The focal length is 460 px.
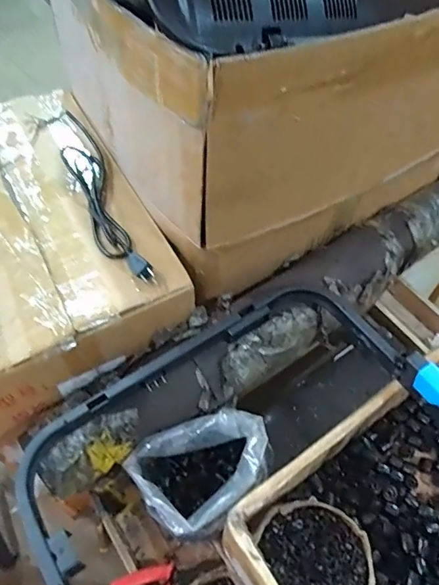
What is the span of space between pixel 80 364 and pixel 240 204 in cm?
30.7

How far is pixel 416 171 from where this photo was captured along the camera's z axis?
806 mm

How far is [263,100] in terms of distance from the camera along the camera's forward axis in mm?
482

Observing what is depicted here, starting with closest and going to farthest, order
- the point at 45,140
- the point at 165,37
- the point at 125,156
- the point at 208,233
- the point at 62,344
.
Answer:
1. the point at 165,37
2. the point at 62,344
3. the point at 208,233
4. the point at 125,156
5. the point at 45,140

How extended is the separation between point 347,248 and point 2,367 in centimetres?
54.6

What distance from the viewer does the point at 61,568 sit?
18.66 inches

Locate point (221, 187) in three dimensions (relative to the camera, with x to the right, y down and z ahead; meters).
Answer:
(0.002, -0.130, 0.567)

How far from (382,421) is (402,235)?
31.3cm

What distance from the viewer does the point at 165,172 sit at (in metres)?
0.609

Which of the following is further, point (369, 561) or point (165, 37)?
point (369, 561)

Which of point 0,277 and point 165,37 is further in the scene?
point 0,277

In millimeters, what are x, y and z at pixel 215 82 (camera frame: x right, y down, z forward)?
(-4, -202, 444)

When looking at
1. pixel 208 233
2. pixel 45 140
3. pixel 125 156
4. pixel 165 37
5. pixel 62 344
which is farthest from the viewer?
pixel 45 140

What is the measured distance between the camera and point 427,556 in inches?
25.61

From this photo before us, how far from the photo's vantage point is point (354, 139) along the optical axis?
2.031 feet

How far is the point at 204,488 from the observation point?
2.229 feet

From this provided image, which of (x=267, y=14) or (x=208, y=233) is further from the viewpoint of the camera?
(x=208, y=233)

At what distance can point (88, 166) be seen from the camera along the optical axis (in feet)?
2.401

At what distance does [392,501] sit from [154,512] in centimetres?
35.8

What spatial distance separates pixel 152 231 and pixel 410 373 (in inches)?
15.99

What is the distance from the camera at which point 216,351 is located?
652mm

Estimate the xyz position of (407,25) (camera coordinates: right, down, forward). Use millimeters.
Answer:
(203, -288, 497)

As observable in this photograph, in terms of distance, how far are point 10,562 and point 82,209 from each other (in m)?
1.053
